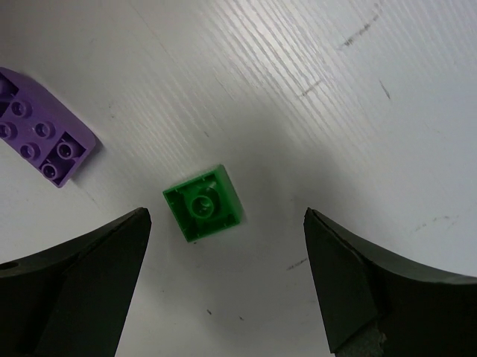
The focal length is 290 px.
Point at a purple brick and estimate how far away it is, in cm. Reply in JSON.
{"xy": [39, 126], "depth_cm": 15.3}
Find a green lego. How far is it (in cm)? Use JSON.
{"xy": [204, 204], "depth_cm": 15.8}
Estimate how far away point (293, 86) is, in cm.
15.6
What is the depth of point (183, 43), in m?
0.155
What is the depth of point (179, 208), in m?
0.158
